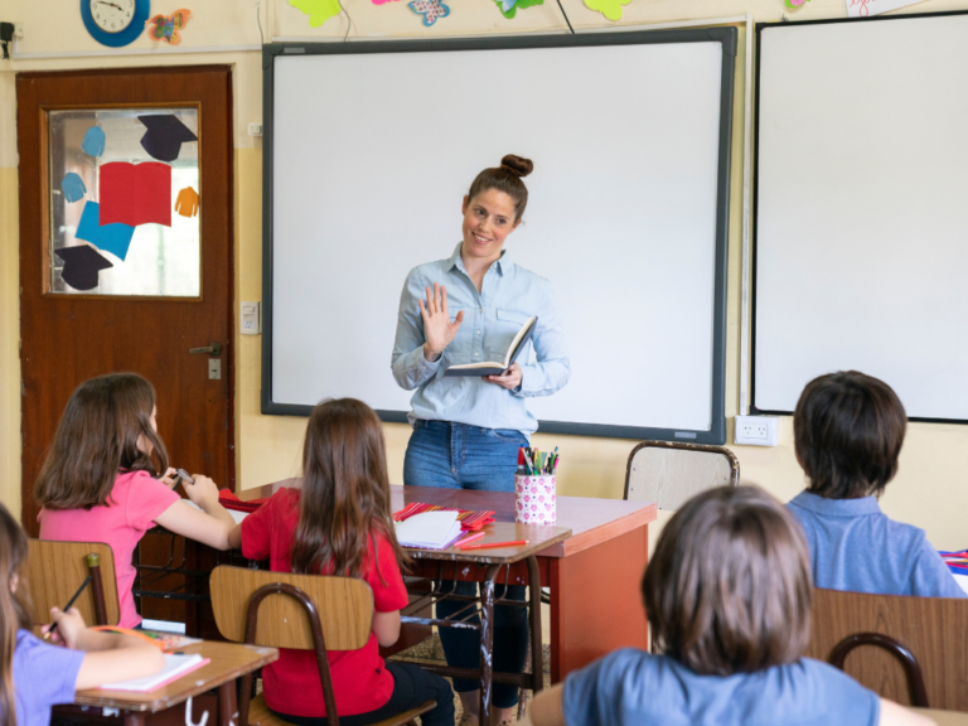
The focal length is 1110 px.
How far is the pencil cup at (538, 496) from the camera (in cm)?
250.6
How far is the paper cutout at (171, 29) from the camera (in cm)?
435.9
